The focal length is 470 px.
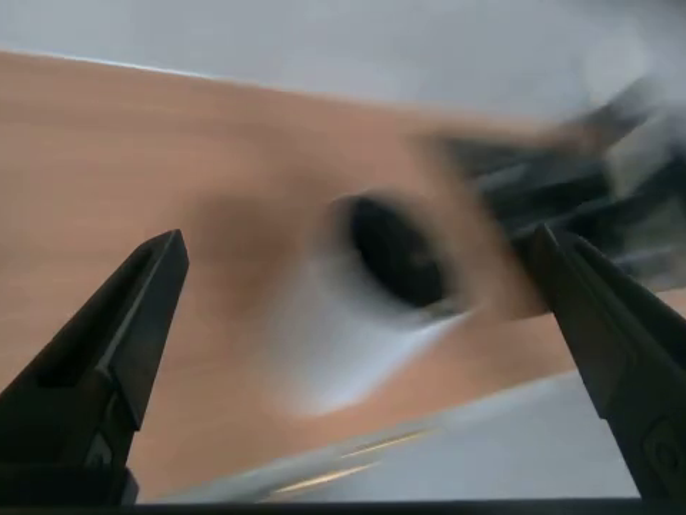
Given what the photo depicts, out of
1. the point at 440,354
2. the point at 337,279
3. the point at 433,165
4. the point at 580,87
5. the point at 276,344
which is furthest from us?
the point at 580,87

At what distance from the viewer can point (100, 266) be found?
19.43 inches

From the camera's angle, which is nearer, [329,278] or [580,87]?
[329,278]

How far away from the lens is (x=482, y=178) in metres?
1.001

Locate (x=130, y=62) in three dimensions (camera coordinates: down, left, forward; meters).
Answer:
(-0.303, 0.330, 0.706)

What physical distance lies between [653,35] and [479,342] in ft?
3.069

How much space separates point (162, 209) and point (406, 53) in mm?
580

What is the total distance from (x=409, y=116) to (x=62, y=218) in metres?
0.732

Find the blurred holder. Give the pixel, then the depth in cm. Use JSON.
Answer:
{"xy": [378, 306], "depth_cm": 38.5}

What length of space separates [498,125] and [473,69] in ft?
0.703

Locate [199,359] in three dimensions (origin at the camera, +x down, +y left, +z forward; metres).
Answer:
(0.108, 0.153, 0.485)

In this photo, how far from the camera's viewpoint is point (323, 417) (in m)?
0.514

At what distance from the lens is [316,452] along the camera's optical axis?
1.596 feet

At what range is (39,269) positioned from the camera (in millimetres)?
462

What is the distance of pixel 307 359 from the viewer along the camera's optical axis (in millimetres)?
481

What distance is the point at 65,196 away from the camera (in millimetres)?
522

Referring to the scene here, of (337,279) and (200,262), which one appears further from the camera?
(200,262)

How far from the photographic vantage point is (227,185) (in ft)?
2.138
